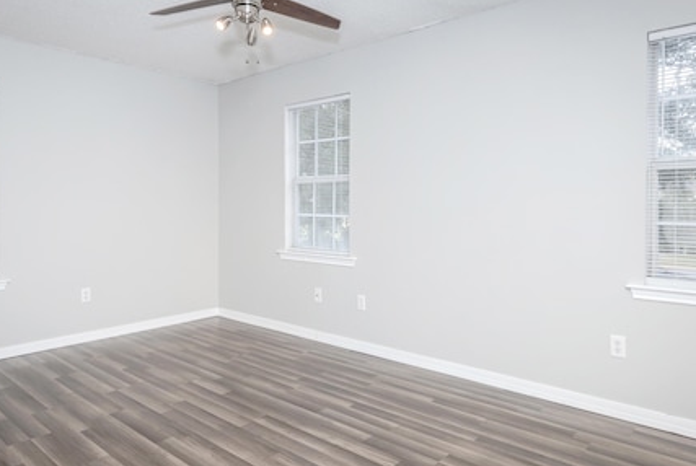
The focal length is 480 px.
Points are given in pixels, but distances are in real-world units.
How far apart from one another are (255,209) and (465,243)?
2.46m

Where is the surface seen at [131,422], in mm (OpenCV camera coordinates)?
(-1264, 1103, 2840)

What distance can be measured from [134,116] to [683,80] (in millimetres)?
4561

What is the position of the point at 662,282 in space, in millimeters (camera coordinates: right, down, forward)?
(1810, 283, 2805)

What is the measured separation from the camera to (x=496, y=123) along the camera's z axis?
133 inches

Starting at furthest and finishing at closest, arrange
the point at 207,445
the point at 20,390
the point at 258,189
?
the point at 258,189 > the point at 20,390 > the point at 207,445

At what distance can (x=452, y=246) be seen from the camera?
12.0ft

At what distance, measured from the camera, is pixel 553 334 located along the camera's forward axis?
3179 millimetres

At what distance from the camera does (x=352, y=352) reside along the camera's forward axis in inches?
167

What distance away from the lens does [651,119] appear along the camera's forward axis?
2789mm

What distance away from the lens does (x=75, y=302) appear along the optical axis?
4.45m

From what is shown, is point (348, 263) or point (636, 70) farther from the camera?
point (348, 263)

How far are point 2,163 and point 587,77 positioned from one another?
14.7ft

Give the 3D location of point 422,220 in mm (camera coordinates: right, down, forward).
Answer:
(591, -101, 3817)

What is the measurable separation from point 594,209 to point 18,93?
4560 millimetres

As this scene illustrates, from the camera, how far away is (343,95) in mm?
4345

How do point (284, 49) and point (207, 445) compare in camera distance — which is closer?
point (207, 445)

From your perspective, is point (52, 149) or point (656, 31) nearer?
point (656, 31)

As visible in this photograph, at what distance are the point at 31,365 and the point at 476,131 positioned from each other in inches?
153

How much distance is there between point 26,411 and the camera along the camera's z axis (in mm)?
2991

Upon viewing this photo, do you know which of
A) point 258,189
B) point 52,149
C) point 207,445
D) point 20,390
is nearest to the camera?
point 207,445

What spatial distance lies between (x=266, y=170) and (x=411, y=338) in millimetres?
2312

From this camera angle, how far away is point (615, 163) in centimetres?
291
